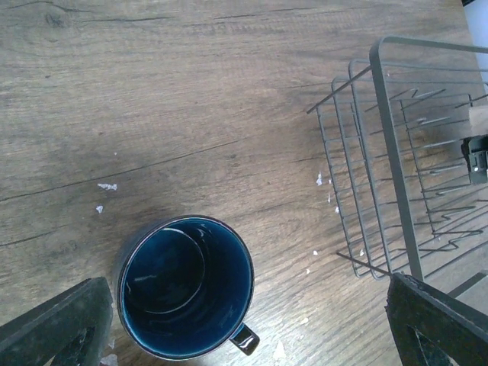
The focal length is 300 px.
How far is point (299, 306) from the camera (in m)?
0.33
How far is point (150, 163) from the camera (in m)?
0.27
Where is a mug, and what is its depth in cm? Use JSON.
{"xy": [185, 272], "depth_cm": 26.6}
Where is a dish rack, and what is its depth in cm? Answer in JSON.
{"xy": [371, 139], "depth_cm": 41.7}
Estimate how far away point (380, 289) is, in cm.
39.0
